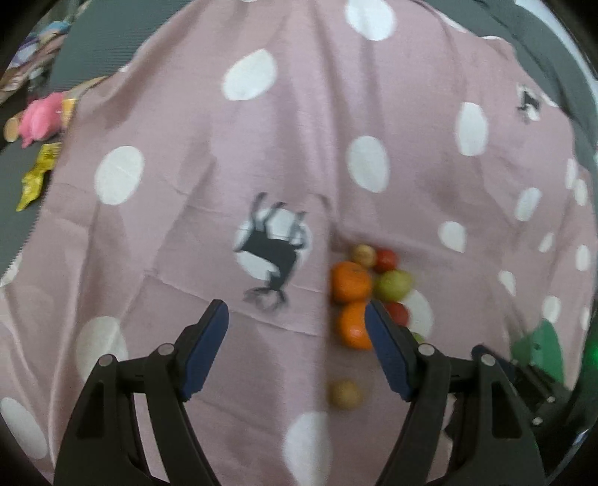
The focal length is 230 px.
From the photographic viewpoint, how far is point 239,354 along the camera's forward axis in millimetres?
155

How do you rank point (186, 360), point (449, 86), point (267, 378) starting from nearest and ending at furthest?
point (186, 360), point (267, 378), point (449, 86)

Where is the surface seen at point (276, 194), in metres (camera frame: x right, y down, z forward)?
(-0.022, -0.048, 0.214)

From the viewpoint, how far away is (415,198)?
0.926 ft

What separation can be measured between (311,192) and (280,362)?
0.159 m

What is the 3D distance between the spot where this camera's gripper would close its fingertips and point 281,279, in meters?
0.068

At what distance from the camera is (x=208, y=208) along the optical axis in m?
0.200

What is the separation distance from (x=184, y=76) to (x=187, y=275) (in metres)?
0.222

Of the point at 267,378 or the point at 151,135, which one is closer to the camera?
the point at 267,378

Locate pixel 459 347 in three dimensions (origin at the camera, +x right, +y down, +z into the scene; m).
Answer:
(0.192, 0.124, 0.207)

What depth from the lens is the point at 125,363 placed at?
0.201 feet

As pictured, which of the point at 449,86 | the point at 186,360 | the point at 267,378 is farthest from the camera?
the point at 449,86

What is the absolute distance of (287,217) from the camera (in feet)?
0.712

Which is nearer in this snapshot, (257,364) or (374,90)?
(257,364)

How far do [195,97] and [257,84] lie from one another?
0.232 feet

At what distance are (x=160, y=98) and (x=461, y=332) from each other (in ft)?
1.497

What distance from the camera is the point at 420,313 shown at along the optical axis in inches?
8.86

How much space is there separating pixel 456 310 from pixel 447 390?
249 mm

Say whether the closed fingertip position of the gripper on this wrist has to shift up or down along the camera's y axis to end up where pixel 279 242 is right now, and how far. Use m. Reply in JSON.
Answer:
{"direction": "up", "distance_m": 0.037}

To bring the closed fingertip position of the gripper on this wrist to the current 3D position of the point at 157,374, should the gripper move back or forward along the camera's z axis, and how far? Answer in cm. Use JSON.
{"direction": "back", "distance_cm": 7.4}

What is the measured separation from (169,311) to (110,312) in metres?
0.057

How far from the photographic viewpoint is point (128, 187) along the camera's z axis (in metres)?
0.186

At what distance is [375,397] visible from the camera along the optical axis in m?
0.157

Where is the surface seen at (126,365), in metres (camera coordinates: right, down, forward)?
(-0.067, 0.047, 0.060)

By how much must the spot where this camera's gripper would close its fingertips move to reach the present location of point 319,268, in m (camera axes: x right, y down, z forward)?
(0.016, -0.016, 0.054)

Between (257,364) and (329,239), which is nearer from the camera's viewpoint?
(257,364)

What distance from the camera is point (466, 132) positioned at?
209 mm
